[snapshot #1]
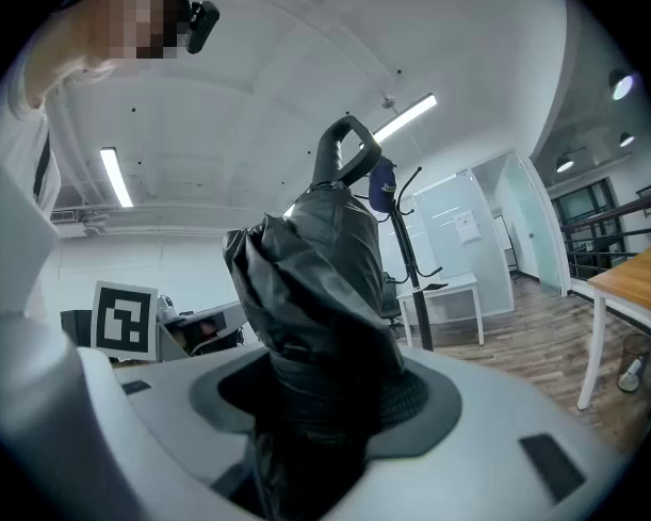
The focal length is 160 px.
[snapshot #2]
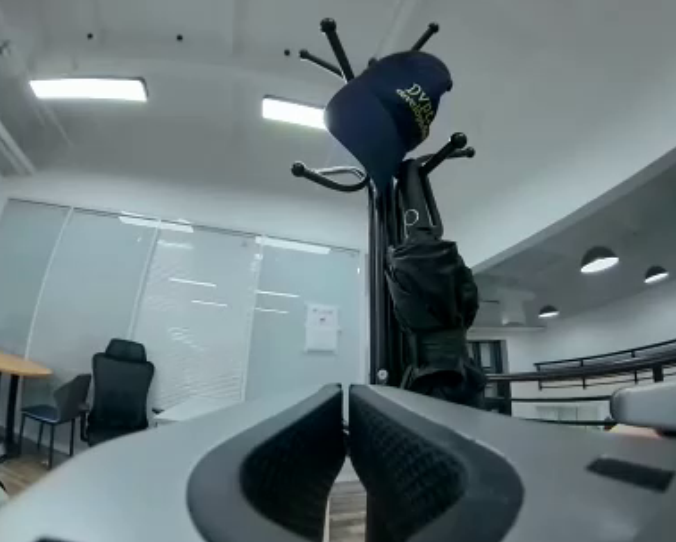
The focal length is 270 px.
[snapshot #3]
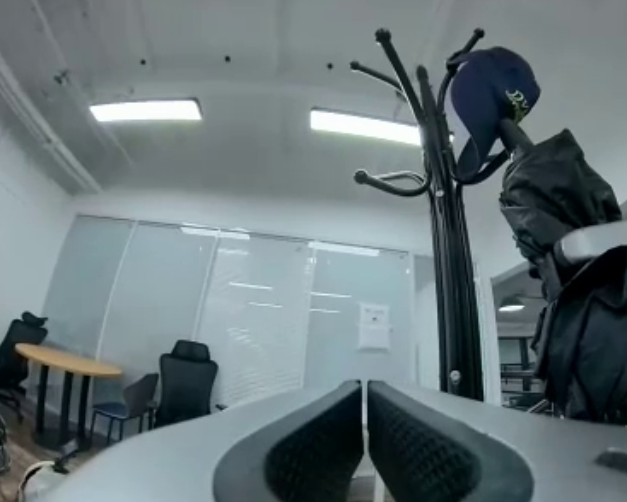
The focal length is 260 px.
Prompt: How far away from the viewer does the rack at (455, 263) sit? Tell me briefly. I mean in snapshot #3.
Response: Approximately 0.30 m.

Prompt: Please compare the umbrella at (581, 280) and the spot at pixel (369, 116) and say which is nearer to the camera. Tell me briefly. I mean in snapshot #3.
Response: The umbrella at (581, 280), it seems.

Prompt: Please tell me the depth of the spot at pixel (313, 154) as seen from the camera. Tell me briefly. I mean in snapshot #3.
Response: Roughly 3.19 m from the viewpoint.

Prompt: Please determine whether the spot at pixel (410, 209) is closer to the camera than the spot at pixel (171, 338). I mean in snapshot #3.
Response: no

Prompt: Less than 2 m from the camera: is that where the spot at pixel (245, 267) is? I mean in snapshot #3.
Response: no

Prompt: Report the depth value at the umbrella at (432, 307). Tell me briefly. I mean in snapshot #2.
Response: Close to 0.26 m.

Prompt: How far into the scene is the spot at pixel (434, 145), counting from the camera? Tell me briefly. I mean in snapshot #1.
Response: Estimated at 2.35 m.

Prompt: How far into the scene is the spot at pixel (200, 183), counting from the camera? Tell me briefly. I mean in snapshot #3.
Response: 3.32 m or so.

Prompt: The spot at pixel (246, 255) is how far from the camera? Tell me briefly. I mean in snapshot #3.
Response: Approximately 2.91 m.

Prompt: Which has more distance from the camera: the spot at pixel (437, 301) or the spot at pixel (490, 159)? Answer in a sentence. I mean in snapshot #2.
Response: The spot at pixel (490, 159) is the more distant one.

